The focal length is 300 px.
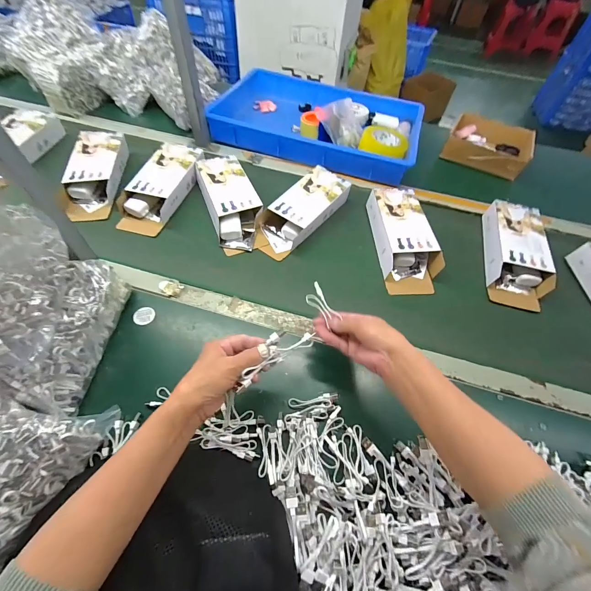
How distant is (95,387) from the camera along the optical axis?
0.443 metres

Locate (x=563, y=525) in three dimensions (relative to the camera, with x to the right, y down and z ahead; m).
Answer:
(0.219, 0.188, 0.243)

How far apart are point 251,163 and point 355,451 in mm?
697

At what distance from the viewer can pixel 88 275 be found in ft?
1.483

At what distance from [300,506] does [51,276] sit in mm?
444

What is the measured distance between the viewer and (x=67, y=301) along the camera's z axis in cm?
42.2

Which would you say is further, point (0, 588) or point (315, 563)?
point (315, 563)

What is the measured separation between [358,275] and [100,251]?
1.698ft

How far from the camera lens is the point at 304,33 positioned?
141.6 cm

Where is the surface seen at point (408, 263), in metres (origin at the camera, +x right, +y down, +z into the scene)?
(0.230, -0.066, 0.604)

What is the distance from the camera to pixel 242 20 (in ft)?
4.753

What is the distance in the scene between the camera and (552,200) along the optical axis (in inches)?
39.44

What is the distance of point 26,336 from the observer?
374 mm

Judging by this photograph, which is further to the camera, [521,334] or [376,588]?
[521,334]

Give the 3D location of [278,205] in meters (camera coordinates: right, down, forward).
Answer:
(-0.035, -0.190, 0.627)

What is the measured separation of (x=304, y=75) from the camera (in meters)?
1.532

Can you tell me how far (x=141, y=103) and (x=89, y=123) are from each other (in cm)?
15.2

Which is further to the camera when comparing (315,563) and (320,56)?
(320,56)

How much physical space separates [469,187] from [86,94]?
114.9 centimetres

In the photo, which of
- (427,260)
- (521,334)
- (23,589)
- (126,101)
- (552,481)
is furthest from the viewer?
(126,101)

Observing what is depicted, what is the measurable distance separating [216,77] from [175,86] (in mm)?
268

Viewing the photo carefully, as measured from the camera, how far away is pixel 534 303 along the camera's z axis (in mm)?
574

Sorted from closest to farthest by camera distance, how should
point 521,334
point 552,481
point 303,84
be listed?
point 552,481, point 521,334, point 303,84
